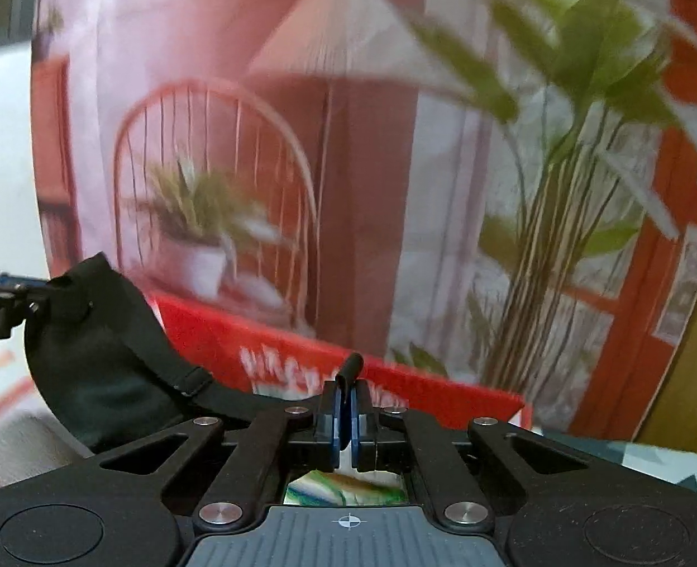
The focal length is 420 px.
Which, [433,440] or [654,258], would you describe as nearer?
[433,440]

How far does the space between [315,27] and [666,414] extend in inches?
26.57

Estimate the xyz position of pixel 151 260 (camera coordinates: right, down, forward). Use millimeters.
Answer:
(-346, -42, 678)

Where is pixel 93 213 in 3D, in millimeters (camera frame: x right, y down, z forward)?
(-496, -139, 698)

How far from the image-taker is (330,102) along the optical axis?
468 millimetres

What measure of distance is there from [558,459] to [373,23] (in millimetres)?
475

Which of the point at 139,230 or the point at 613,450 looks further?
the point at 139,230

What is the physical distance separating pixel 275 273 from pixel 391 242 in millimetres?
179

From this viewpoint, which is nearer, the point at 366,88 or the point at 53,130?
the point at 366,88

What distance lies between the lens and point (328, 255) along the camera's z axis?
557 millimetres

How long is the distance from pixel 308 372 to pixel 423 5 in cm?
39.8

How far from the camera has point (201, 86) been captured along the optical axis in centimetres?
51.7

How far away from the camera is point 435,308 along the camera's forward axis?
53.1cm

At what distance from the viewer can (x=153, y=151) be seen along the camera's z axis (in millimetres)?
590

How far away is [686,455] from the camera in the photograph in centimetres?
34.3

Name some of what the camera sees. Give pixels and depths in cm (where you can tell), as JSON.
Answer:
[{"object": "black eye mask", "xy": [102, 349]}, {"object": "printed backdrop", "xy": [364, 126], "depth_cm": 46.6}, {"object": "open red box", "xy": [420, 388], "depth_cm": 26.5}]

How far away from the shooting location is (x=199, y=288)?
653 millimetres

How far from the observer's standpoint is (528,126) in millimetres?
400
